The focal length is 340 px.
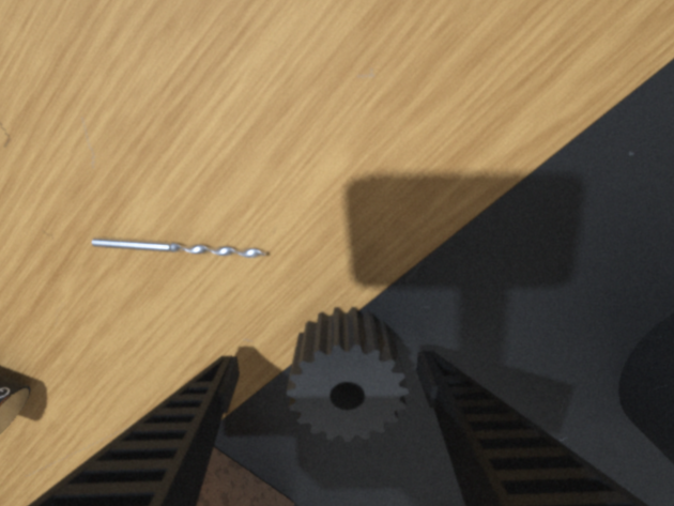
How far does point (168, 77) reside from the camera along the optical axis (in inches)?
3.75

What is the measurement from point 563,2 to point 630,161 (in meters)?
0.049

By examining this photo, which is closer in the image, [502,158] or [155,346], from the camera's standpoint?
[502,158]

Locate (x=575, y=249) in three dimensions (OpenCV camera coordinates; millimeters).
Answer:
(78, -1, 112)

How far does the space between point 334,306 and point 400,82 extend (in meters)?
0.073

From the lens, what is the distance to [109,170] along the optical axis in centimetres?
10.4

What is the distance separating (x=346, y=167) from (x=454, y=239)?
0.042 meters

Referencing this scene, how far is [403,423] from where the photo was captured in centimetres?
13.7

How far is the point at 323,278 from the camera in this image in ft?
0.381

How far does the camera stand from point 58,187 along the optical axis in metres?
0.106

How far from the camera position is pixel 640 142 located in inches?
3.95

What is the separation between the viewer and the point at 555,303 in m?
0.118

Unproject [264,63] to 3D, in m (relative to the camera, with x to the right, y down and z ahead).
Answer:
(-0.020, -0.052, 0.094)

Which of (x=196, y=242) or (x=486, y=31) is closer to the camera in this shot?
(x=486, y=31)

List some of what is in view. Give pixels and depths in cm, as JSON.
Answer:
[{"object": "gear", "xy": [347, 365], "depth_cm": 10.0}]

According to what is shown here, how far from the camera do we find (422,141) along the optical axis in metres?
0.101

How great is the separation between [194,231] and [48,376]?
86mm
